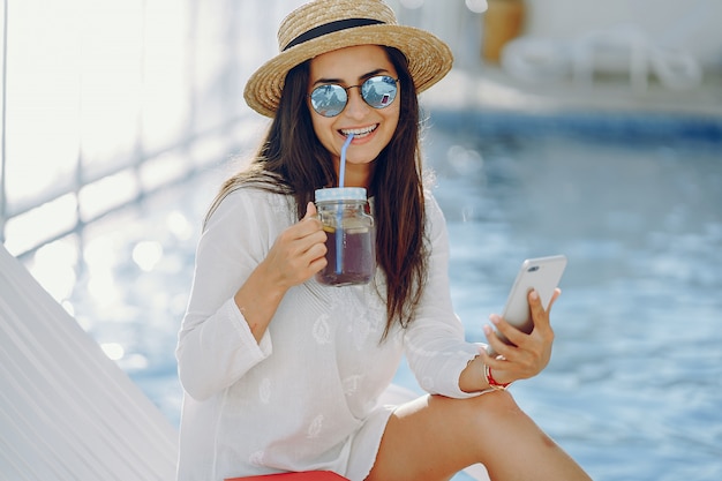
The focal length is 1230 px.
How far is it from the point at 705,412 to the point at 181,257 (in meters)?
2.85

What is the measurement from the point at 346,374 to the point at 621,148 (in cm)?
899

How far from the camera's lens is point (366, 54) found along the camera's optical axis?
7.58 feet

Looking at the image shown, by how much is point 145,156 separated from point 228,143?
2144 millimetres

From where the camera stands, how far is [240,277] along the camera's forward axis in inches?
85.9

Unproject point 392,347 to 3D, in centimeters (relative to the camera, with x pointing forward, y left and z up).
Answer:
(236, -6, -21)

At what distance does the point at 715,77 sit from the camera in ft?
47.3

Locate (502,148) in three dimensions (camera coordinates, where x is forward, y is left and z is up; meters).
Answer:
(10.86, -1.25, 0.82)

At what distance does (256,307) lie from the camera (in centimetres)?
208

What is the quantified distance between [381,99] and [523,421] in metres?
0.64

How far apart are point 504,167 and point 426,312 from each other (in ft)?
24.4

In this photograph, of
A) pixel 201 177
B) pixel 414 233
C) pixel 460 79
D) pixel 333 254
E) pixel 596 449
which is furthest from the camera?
pixel 460 79

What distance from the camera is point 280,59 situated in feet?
7.37

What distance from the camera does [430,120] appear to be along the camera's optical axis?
11.7 meters

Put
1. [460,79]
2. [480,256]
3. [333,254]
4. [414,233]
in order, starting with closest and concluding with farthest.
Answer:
[333,254] < [414,233] < [480,256] < [460,79]

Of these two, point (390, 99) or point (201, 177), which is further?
point (201, 177)

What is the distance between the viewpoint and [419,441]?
7.63 feet

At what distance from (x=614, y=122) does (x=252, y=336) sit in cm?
1021

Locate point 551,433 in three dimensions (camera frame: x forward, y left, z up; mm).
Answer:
(4152, -645, -651)

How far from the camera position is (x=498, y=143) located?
1114 cm

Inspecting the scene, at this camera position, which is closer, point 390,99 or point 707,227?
point 390,99

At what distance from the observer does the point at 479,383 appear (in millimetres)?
2232

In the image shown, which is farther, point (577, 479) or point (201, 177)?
point (201, 177)
